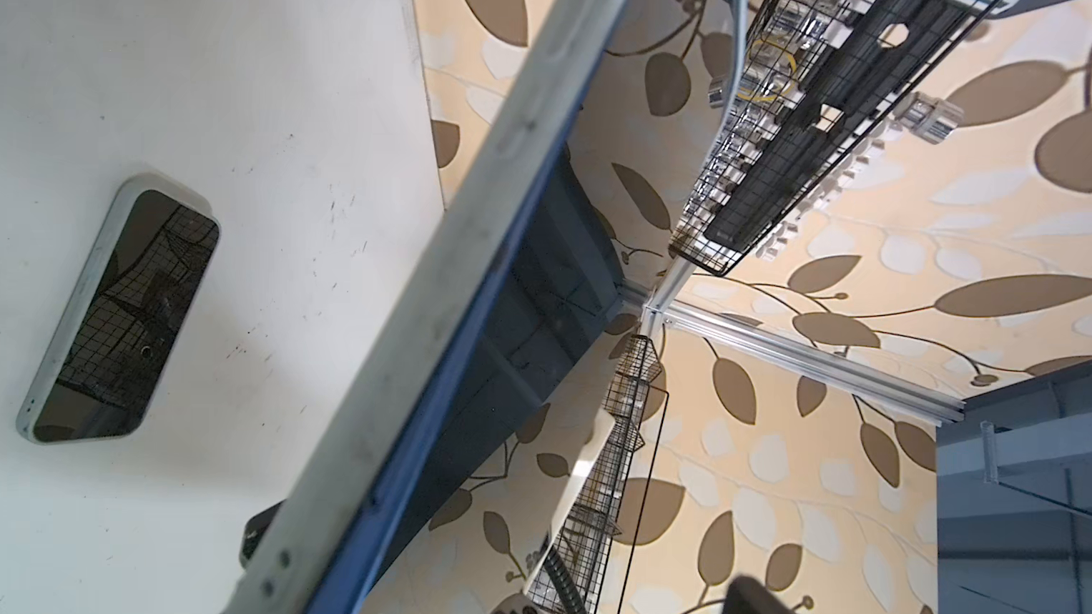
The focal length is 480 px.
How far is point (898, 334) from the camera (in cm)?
73.3
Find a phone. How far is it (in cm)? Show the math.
Pixel: (121, 322)
Endpoints: (71, 297), (173, 343)
Apparent span = sqrt((173 - 71)^2 + (343 - 297)^2) = 112 px
Actual span: about 6.7 cm
Distance = focal length * actual span / apparent span = 480 * 6.7 / 112 = 28.7 cm
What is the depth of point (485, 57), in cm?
58.1
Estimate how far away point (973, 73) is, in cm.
41.5
